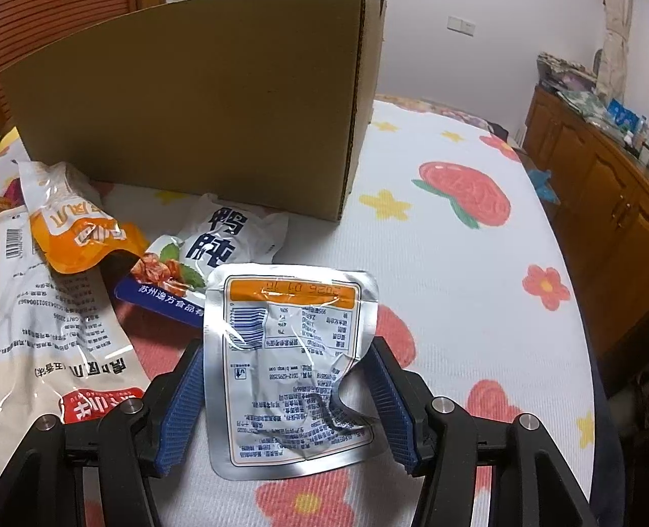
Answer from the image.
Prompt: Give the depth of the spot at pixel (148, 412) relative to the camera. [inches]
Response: 2.6 in

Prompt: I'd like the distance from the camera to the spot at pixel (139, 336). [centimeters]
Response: 11.9 cm

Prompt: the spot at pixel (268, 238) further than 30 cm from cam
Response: No

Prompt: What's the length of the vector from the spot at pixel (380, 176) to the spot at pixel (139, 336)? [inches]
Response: 7.2 in

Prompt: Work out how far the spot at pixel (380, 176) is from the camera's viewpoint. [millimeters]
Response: 216 mm

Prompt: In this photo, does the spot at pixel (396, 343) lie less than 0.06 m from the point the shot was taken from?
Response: No

